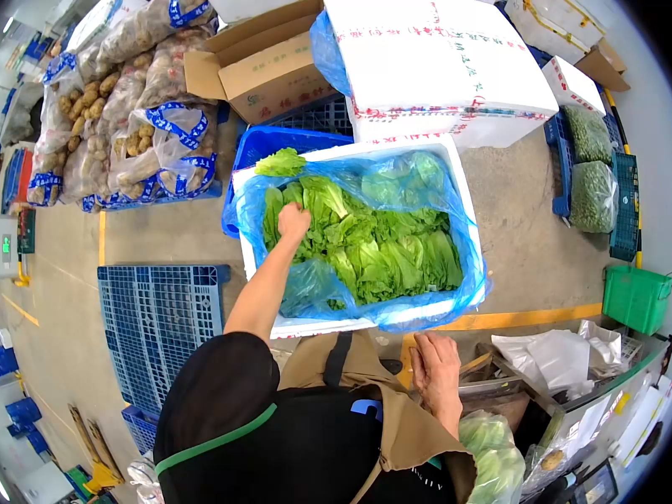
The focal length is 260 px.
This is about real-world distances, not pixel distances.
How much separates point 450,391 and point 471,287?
0.335 m

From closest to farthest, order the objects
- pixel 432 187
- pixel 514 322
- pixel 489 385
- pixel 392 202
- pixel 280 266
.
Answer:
1. pixel 280 266
2. pixel 432 187
3. pixel 392 202
4. pixel 489 385
5. pixel 514 322

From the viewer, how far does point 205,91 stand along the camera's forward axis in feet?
2.428

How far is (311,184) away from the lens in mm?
653

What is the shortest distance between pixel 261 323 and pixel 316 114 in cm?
109.2

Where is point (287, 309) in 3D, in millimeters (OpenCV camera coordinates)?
(-137, 162, 713)

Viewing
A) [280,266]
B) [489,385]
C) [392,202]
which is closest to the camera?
[280,266]

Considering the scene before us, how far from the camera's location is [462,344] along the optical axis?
1.257m

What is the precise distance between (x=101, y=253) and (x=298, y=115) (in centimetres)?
188.2

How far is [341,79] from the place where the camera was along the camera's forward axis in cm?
51.9

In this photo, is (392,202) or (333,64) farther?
(392,202)

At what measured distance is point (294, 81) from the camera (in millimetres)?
872

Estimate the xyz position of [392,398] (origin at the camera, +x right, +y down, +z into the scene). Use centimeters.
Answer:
(6.4, 15.5, 24.1)

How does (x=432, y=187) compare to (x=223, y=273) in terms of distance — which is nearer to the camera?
(x=432, y=187)

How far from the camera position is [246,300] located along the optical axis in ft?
1.281

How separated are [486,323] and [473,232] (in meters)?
0.938

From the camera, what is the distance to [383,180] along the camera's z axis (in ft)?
2.232

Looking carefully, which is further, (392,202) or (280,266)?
(392,202)

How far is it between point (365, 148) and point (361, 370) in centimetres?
51.5

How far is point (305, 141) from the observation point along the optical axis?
0.981 meters

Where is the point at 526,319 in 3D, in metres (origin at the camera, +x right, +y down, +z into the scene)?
(1.158, 0.395, 1.208)

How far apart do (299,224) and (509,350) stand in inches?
45.76

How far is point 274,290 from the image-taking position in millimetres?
439
